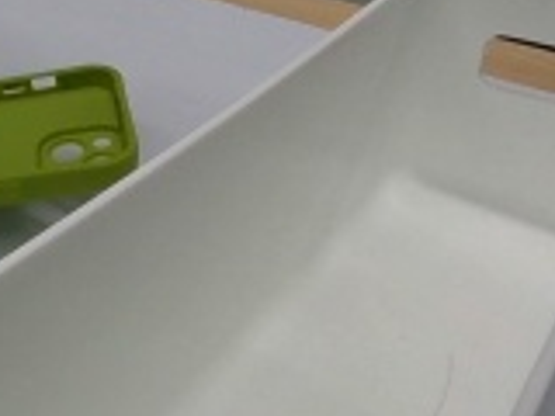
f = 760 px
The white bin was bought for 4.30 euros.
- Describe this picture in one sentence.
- A close view looks down into an empty white plastic bin with a cut-out handle, with a green phone case lying beside it.
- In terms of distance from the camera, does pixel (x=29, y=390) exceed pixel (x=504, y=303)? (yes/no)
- No.
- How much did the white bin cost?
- 4.30 euros
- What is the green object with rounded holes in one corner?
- It is a phone case.
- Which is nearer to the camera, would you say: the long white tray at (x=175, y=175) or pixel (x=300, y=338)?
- The long white tray at (x=175, y=175).
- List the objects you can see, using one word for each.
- bin, case
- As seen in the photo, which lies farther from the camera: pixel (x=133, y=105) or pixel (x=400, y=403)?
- Pixel (x=133, y=105).
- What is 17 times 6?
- 102
